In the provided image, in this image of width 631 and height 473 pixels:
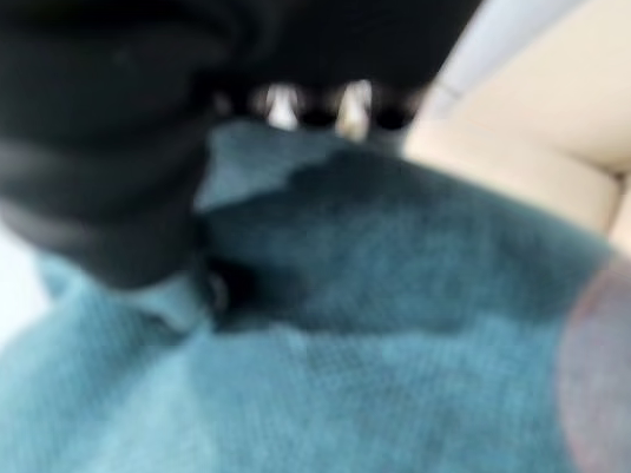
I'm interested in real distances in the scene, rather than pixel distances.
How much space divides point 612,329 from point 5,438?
0.148 meters

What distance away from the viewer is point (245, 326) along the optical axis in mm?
89

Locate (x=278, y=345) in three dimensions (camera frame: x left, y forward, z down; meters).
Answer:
(0.009, 0.085, 0.026)

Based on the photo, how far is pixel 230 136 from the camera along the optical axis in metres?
0.099

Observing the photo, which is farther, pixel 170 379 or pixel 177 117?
pixel 170 379

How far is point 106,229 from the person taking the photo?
2.44 inches

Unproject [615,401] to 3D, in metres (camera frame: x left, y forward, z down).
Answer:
(-0.062, 0.079, 0.034)

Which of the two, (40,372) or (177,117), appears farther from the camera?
(40,372)

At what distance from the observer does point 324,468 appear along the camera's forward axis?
0.070 m

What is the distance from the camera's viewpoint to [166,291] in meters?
0.079

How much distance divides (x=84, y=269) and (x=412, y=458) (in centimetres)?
7.3

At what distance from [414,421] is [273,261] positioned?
47 mm

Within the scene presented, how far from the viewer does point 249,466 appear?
2.84 inches

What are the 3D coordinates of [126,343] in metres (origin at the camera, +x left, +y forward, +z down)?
(0.049, 0.092, 0.028)

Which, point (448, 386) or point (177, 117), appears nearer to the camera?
point (177, 117)

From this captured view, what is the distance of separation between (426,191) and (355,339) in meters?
0.041

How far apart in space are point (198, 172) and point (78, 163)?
20 millimetres

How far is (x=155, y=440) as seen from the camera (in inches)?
3.18

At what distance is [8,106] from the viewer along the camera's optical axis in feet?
0.144

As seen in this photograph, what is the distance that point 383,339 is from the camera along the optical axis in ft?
0.281
